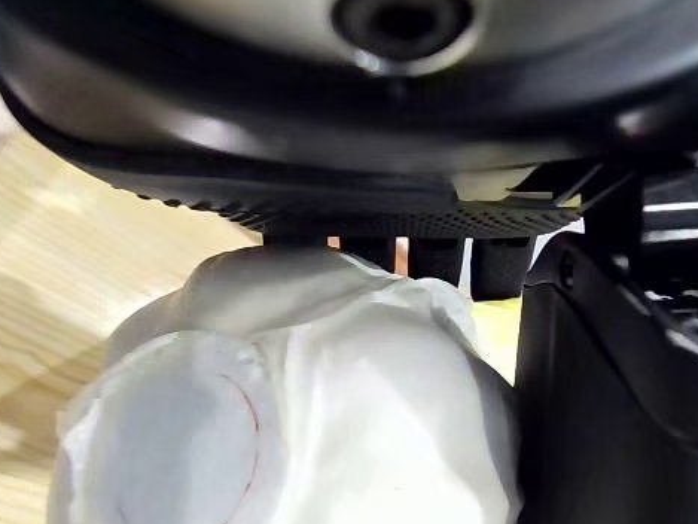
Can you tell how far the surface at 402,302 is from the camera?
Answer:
7.5 centimetres
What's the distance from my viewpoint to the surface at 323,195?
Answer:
6.3 centimetres
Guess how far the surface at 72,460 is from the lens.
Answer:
7.3 centimetres
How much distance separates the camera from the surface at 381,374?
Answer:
6.7 centimetres
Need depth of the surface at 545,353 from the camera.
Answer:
6.0 centimetres
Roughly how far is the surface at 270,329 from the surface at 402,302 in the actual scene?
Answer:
2.2 centimetres
